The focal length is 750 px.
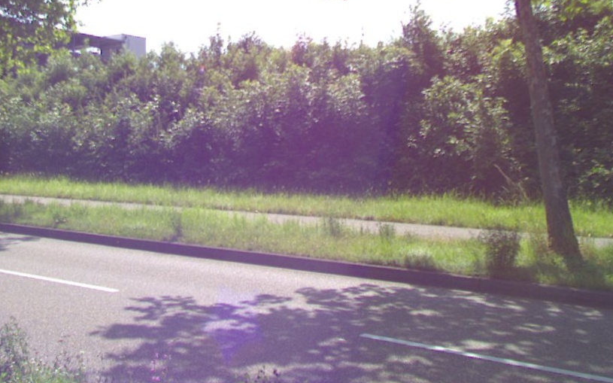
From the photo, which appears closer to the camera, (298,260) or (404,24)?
(298,260)

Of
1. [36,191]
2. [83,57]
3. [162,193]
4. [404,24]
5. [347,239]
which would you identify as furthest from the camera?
[83,57]

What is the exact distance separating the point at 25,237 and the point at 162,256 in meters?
3.72

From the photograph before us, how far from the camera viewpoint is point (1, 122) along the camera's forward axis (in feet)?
111

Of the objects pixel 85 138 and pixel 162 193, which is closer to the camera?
pixel 162 193

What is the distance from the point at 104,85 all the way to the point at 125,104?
22.3ft

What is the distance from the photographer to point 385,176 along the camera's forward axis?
78.6 ft

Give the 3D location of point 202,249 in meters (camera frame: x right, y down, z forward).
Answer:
(-1.61, 0.87, 11.53)

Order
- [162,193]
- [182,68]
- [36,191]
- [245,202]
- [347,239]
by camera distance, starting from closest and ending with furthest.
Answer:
[347,239] < [245,202] < [162,193] < [36,191] < [182,68]

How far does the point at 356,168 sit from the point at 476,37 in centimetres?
796

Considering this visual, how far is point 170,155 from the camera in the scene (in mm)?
28275

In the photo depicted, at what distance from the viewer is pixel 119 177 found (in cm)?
2950

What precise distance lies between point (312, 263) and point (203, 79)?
2185 cm

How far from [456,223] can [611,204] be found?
5449 millimetres

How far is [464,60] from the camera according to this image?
2690 centimetres

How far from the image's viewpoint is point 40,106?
129ft

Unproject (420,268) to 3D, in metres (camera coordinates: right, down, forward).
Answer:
(1.38, 0.92, 9.87)

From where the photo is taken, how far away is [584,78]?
928 inches

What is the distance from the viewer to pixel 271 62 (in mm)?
29365

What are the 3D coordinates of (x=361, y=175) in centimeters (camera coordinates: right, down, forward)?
(168, -50, 2461)

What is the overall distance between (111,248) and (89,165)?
19272 millimetres

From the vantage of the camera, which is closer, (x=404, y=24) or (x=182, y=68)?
(x=404, y=24)

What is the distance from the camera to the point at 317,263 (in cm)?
1042
